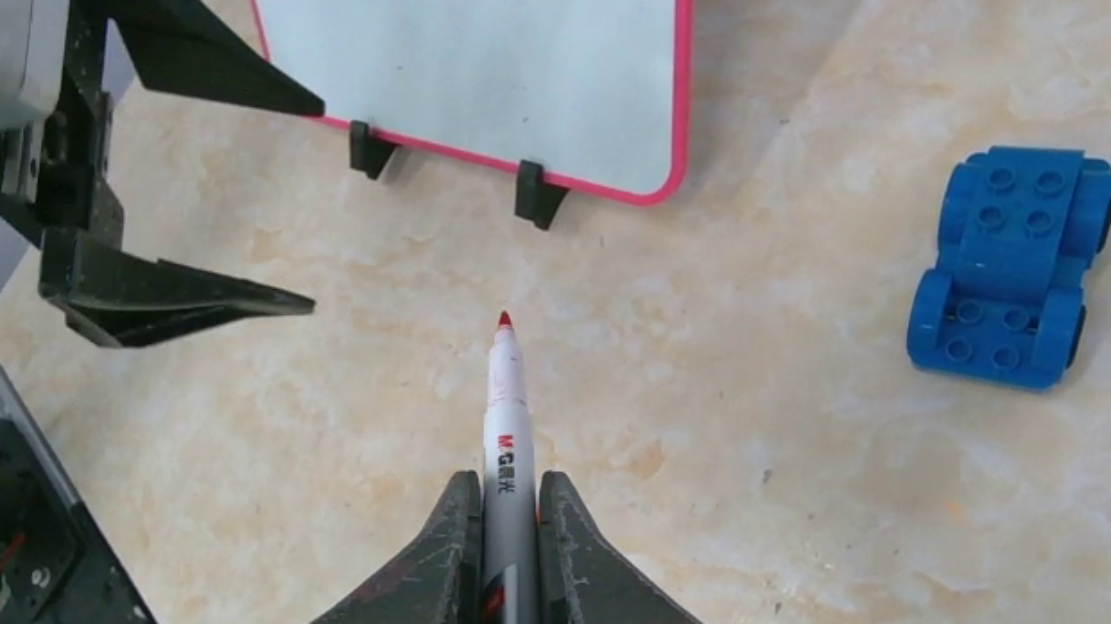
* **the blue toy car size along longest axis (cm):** 8.9
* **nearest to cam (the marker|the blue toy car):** marker
